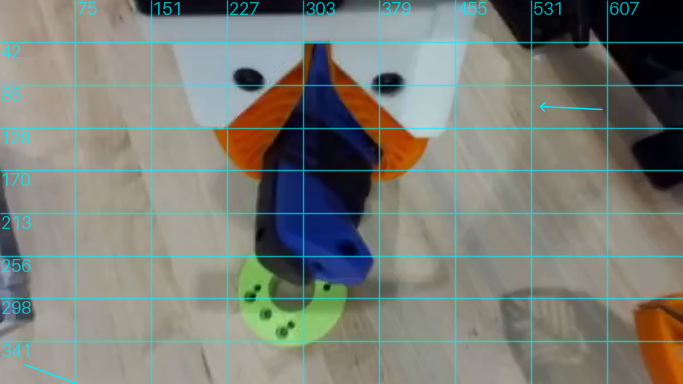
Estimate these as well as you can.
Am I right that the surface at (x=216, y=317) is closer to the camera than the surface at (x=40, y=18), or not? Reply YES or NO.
YES
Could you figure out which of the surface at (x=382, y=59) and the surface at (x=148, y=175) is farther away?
surface at (x=148, y=175)
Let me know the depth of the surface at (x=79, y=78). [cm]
41.8
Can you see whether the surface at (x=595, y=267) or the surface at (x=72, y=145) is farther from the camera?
surface at (x=72, y=145)
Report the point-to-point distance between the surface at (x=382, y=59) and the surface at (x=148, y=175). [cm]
32.8
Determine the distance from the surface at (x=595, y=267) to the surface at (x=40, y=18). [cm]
59.9
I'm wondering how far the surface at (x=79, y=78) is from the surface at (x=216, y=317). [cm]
28.7
